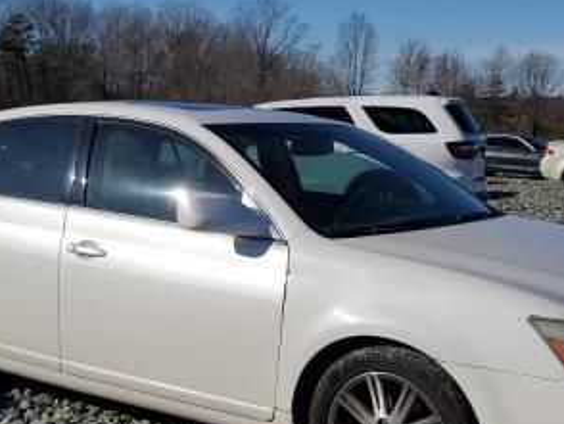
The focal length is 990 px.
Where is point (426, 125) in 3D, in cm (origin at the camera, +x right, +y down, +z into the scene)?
(188, -111, 1297)

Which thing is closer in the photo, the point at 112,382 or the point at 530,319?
the point at 530,319

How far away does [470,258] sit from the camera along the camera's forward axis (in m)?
3.76

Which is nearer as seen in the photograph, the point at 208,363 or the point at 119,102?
the point at 208,363

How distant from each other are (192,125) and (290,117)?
645 millimetres

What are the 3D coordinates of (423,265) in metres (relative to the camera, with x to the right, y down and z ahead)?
(0.52, 0.20, 3.64)

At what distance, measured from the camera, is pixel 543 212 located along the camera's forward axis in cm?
1632

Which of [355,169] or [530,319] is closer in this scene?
[530,319]

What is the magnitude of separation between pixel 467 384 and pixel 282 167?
4.54 ft

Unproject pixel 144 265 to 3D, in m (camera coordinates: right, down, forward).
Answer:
(-0.57, 0.23, 4.15)

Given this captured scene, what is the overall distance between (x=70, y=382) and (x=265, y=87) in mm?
74177

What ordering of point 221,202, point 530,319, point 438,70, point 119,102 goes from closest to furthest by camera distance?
1. point 530,319
2. point 221,202
3. point 119,102
4. point 438,70

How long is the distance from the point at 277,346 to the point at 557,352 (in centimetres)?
107

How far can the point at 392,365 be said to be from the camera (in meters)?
3.50

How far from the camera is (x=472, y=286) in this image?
3483 millimetres

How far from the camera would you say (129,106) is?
478 cm

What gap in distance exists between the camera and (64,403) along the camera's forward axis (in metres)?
4.95

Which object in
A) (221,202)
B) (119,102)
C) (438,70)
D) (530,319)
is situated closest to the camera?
(530,319)

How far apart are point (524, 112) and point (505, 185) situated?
5547 cm

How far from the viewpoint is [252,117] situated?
4741 millimetres

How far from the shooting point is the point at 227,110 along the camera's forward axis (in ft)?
16.1

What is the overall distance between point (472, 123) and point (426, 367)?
33.5 ft

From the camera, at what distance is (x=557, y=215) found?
1578 cm
